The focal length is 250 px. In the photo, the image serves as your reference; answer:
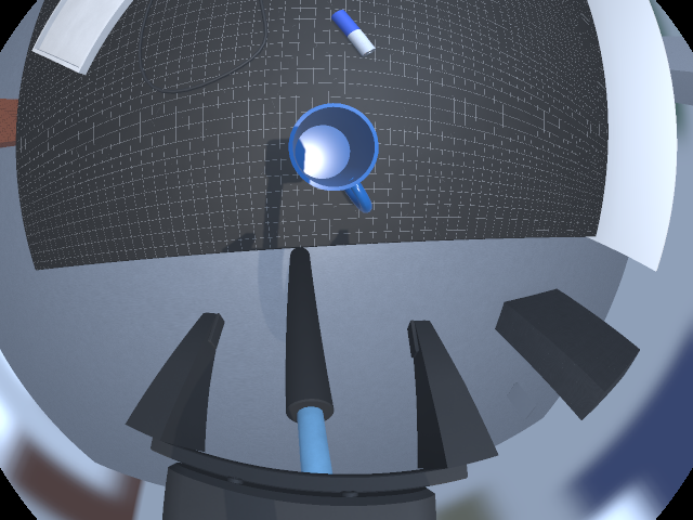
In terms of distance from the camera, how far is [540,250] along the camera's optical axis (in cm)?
142.3

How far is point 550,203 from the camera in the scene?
35.1 cm

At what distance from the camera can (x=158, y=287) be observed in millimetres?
1040

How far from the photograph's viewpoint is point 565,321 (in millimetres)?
1218

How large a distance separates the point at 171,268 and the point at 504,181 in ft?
4.293

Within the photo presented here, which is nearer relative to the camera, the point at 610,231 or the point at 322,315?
the point at 610,231

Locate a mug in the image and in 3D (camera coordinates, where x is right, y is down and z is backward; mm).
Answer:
(335,151), at (-13, -121, -262)

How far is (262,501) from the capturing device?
0.140 feet

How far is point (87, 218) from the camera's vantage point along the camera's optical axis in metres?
0.220

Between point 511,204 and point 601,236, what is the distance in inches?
15.70

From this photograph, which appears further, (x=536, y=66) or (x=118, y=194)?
(x=536, y=66)

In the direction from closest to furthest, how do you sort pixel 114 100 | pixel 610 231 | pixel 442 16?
1. pixel 114 100
2. pixel 442 16
3. pixel 610 231

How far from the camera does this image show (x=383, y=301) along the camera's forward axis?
4.277 feet

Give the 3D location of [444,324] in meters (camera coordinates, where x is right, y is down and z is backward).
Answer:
(0.616, 0.405, -1.463)

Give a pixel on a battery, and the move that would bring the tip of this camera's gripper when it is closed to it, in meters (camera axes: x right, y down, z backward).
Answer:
[353, 33], offset (0.024, -0.280, -0.087)

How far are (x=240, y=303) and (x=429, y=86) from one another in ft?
3.894

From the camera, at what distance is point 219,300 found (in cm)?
113.1

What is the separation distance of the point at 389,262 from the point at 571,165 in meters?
0.943

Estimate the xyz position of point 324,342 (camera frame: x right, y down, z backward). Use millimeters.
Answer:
(-123, 459, -1339)
